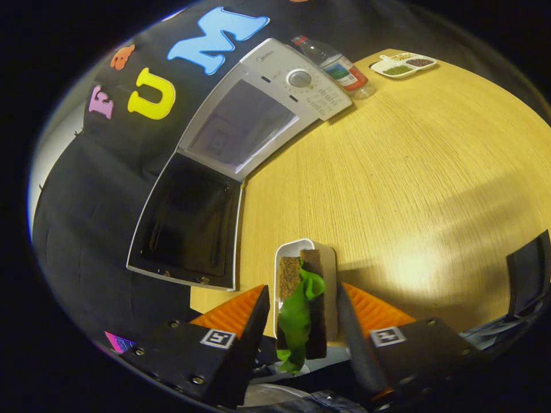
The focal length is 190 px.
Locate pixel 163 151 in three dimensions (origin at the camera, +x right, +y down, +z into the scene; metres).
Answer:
(-0.645, -0.359, 0.889)

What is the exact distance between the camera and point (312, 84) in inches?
10.16

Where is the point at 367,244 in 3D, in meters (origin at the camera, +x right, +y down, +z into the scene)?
(0.106, 0.051, 0.196)

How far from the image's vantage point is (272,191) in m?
0.41

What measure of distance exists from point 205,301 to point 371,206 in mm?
599

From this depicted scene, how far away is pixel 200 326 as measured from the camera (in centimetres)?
7.2

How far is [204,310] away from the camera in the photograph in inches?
20.22

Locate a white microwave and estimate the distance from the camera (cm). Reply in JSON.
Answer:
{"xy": [299, 80], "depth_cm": 25.0}

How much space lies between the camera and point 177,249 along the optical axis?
327 mm

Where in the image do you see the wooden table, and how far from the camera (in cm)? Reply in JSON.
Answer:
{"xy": [419, 172], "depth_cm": 17.0}

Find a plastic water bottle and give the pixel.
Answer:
[340,69]

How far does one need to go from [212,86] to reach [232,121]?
1.353 ft

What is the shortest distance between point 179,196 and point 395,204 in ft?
1.35

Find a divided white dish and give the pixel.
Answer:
[404,65]

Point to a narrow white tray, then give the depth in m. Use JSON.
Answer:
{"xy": [330, 270], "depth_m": 0.202}

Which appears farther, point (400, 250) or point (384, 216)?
point (384, 216)

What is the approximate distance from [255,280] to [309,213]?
18.7cm

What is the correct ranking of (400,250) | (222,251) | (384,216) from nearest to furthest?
1. (400,250)
2. (384,216)
3. (222,251)

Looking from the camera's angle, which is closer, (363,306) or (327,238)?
(363,306)

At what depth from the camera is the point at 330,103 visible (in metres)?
0.30

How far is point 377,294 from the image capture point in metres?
0.16

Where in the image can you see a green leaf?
(299, 322)

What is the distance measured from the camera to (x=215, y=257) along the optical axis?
0.38 m
